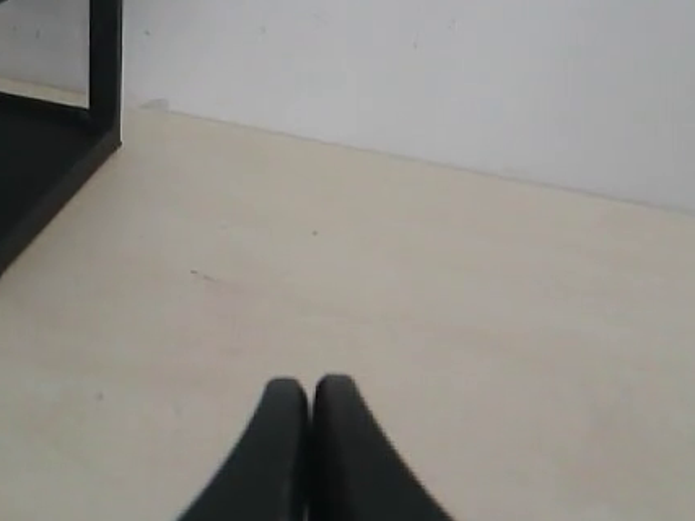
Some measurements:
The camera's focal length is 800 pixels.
Compare the depth of pixel column 459, row 153 and pixel column 82, row 277. Which is farther?
Answer:
Pixel column 459, row 153.
Can you tell me whether pixel column 406, row 319 or pixel column 114, row 363 is closer to the camera?
Answer:
Pixel column 114, row 363 is in front.
Which is at less depth: pixel column 542, row 429 or pixel column 77, row 183?
Answer:
Pixel column 542, row 429 sits closer.
